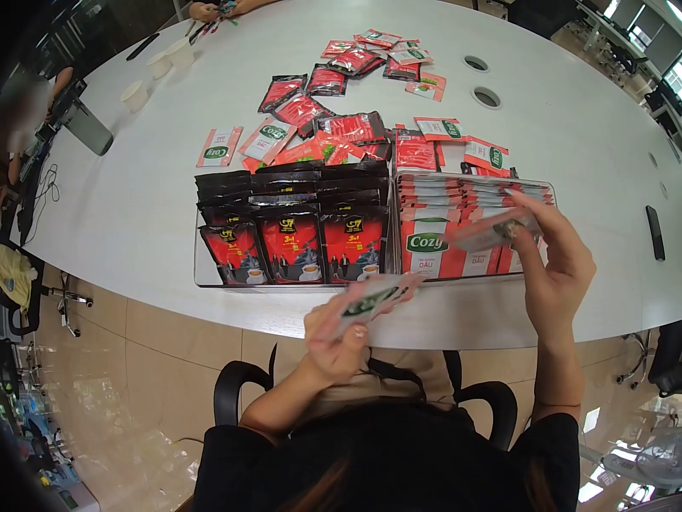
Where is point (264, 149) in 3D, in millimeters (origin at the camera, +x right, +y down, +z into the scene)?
(-111, -149, 337)

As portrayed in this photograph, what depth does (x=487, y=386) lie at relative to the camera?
46.3cm

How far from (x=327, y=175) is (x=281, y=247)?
0.086m

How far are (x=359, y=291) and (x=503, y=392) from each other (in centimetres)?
50.7

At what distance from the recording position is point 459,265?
0.908 ft

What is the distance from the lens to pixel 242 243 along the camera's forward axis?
0.825 feet

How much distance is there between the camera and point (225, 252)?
261mm

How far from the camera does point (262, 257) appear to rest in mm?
264

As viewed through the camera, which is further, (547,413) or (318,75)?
(318,75)

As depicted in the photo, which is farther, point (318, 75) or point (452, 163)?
point (318, 75)

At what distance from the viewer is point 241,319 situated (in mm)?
288

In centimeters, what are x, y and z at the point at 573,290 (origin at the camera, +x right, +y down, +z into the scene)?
(16.9, 2.6, 13.3)

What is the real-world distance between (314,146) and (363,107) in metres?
0.110

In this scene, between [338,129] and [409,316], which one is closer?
[409,316]

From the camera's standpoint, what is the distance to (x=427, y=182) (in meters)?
0.243

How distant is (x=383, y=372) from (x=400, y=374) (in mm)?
31

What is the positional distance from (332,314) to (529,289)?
5.91 inches

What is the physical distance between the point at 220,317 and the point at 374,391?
0.273m

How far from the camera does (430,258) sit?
0.275 meters

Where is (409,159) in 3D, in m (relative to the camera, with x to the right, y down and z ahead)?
(0.089, -0.128, 0.320)

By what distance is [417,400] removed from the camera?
402mm
